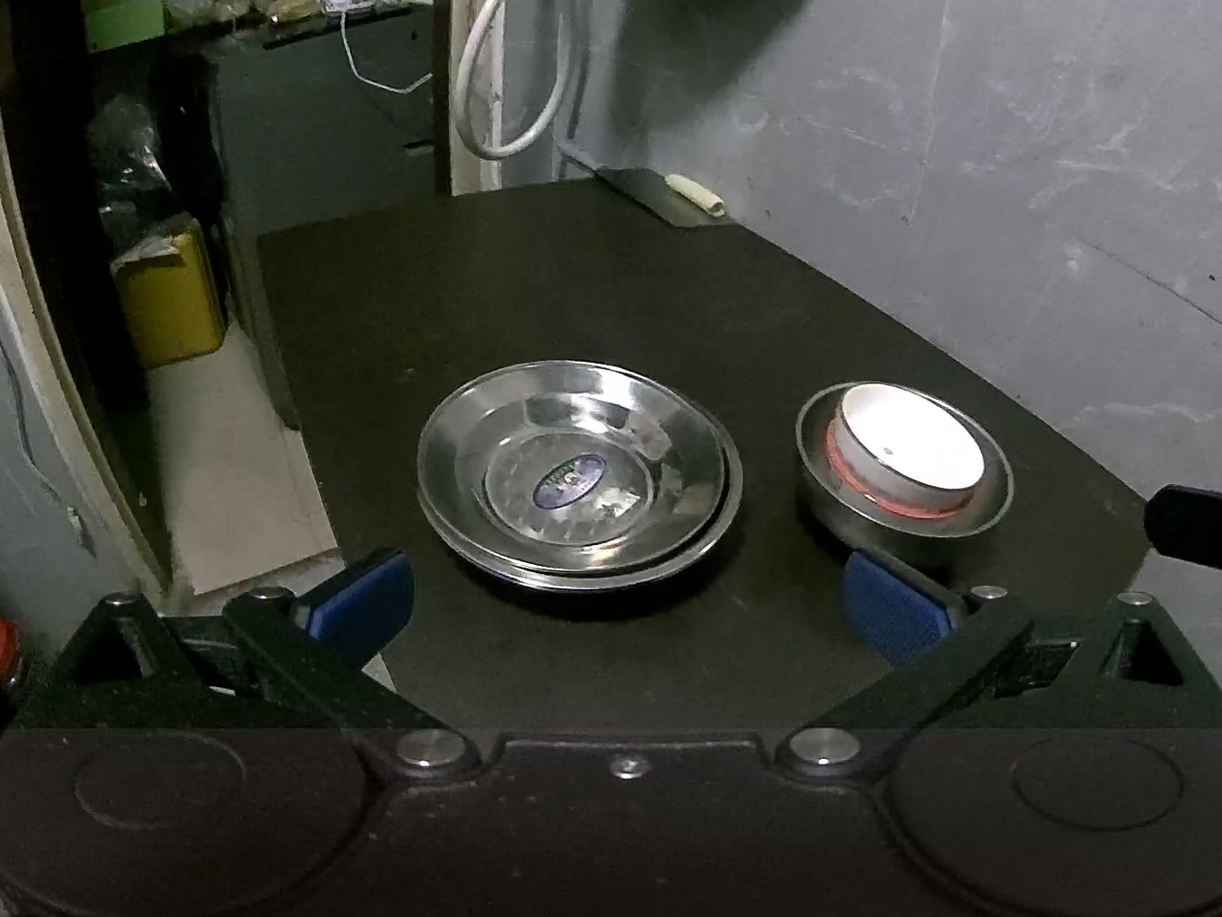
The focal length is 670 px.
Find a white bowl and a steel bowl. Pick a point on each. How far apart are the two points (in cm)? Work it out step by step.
White bowl: pixel (908, 455), depth ≈ 31.3 cm
Steel bowl: pixel (554, 468), depth ≈ 36.5 cm
Gap in the image plane ≈ 18.0 cm
Depth gap = 36.5 − 31.3 = 5.2 cm
Distance = √(gap in the image plane² + depth gap²) = √(18.0² + 5.2²) = 18.7 cm
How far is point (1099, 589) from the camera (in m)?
0.318
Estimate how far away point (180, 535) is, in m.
1.151
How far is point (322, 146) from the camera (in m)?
1.131
